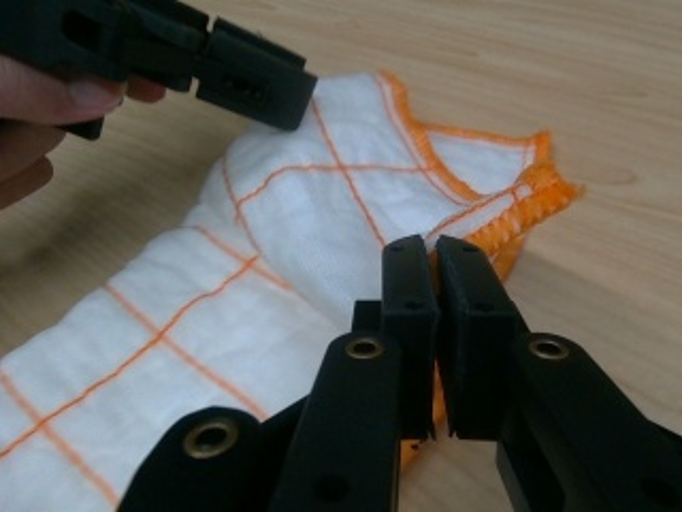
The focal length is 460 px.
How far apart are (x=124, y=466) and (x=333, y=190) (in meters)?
0.112

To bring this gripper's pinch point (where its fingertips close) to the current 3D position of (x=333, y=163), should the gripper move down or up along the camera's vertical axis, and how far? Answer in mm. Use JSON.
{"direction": "up", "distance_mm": 42}

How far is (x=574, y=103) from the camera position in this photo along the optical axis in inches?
9.17

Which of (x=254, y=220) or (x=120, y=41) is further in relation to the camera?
(x=254, y=220)

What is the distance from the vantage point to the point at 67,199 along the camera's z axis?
263 millimetres

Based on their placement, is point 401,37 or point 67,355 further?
point 401,37

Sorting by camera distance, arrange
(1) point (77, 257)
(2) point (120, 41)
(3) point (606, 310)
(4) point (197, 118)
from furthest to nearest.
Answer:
(4) point (197, 118) → (1) point (77, 257) → (3) point (606, 310) → (2) point (120, 41)

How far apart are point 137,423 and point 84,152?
19.4cm

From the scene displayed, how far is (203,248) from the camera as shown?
0.201 meters

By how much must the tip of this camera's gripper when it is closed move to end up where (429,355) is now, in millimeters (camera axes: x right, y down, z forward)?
(-4, 10, -35)

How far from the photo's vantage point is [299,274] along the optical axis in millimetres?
174

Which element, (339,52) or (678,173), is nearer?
(678,173)

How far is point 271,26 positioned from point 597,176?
261 mm

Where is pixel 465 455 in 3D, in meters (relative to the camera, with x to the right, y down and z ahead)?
(0.039, 0.062, 0.141)

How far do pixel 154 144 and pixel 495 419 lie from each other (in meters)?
0.262

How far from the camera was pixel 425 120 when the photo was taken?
24.6 cm

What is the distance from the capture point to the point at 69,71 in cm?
14.4

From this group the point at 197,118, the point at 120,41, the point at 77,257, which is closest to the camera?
the point at 120,41

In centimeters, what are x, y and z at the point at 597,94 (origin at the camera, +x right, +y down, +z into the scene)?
(13.6, -8.6, 23.3)

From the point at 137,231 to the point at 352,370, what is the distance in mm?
199

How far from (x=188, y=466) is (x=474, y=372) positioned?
1.76 inches

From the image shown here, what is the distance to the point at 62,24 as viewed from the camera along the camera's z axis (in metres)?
0.129

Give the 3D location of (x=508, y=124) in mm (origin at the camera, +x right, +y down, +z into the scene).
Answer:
(86, -68, 232)

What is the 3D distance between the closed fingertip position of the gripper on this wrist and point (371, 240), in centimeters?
5.9

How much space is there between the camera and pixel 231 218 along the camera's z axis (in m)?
0.201

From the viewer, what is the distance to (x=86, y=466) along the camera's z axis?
0.154 metres

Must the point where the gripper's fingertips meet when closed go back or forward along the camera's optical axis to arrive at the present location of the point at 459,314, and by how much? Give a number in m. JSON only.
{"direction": "back", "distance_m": 0.036}
